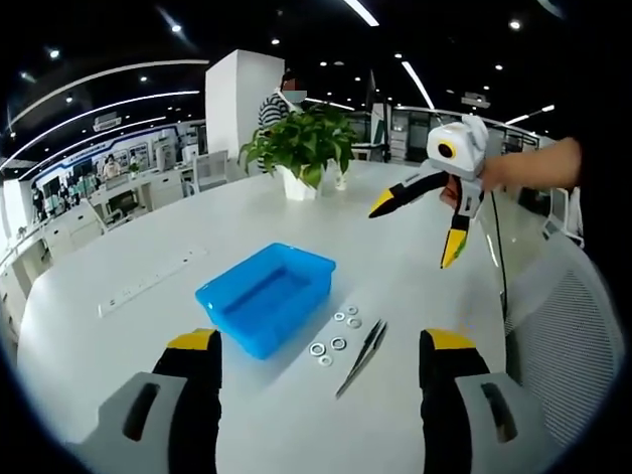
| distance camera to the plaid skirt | Plaid skirt not found |
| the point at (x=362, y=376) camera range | 190 millimetres |
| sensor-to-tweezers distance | 211 millimetres |
